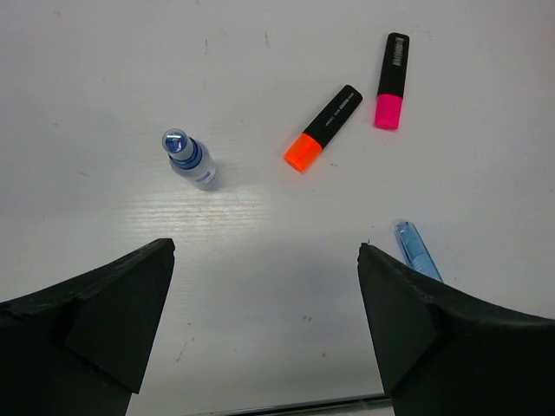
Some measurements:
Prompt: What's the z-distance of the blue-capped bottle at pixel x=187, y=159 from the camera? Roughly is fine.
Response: 238mm.

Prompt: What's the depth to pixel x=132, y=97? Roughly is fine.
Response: 345mm.

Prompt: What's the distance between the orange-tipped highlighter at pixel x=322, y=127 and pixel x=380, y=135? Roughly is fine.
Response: 68mm.

